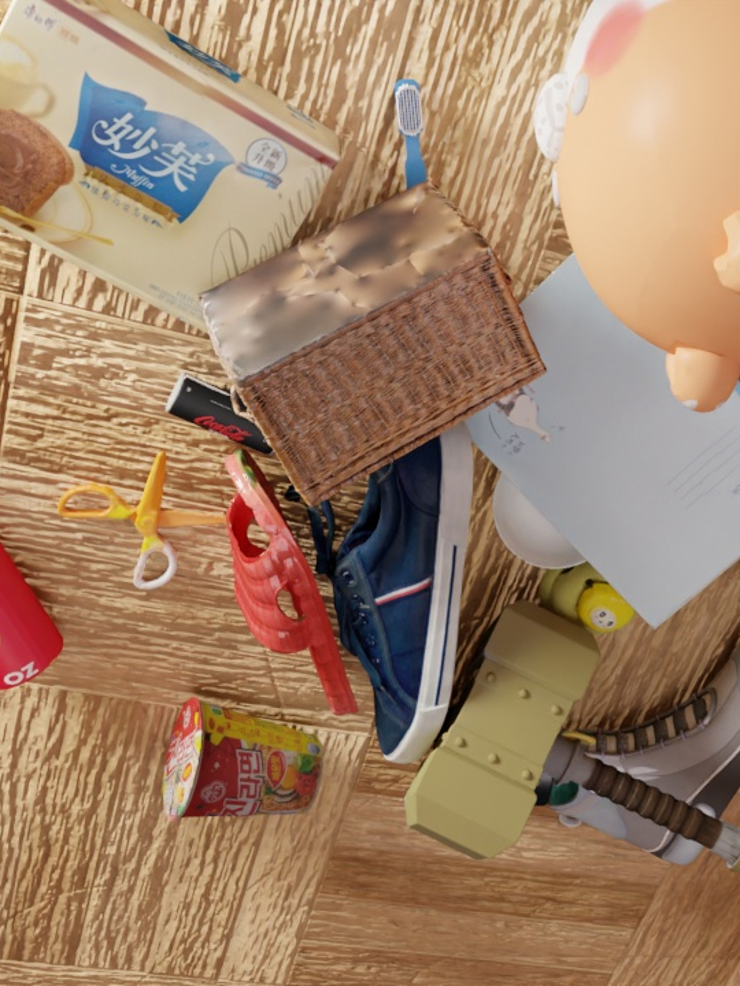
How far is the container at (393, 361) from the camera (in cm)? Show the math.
Edge pixels: (241, 403), (497, 257)
Physical size parallel to the image plane ~ 19.3 cm
Size in the image = sqrt((497 - 241)**2 + (403 - 257)**2) = 295 px
Focal length ~ 1260 px
Depth = focal length * physical size / size in the image = 1260 * 19.3 / 295 = 82.4 cm
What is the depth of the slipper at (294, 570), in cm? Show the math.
Edge pixels: (236, 450), (336, 714)
Physical size parallel to the image plane ~ 21.5 cm
Size in the image = sqrt((336 - 236)**2 + (714 - 450)**2) = 282 px
Depth = focal length * physical size / size in the image = 1260 * 21.5 / 282 = 96.1 cm
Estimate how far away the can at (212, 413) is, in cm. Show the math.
Edge pixels: (166, 405), (271, 452)
Physical size parallel to the image plane ~ 8.4 cm
Size in the image = sqrt((271 - 166)**2 + (452 - 405)**2) = 115 px
Depth = focal length * physical size / size in the image = 1260 * 8.4 / 115 = 92.0 cm
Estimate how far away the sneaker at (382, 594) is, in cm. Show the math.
Edge pixels: (427, 441), (399, 764)
Physical size parallel to the image plane ~ 24.7 cm
Size in the image = sqrt((427 - 399)**2 + (764 - 441)**2) = 324 px
Depth = focal length * physical size / size in the image = 1260 * 24.7 / 324 = 96.1 cm
